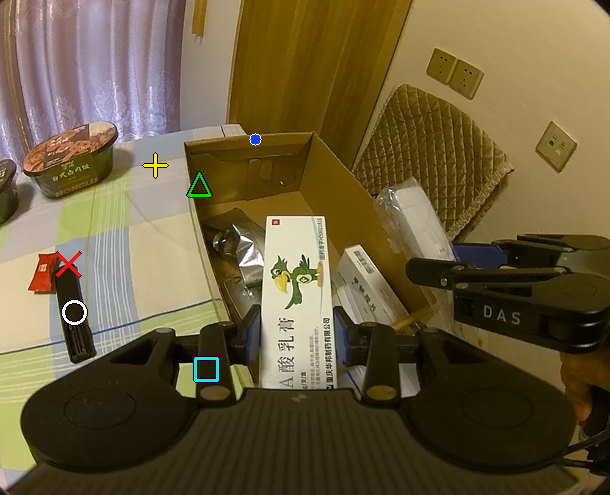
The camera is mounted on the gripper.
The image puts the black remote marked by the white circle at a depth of 281 mm.
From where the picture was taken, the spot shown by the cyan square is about 73 mm away.
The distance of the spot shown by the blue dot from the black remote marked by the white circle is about 371 mm.
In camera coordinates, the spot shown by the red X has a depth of 313 mm.
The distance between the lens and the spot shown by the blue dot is 420 mm.
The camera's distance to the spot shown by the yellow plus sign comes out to 496 mm.
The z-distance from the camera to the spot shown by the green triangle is 439 mm.
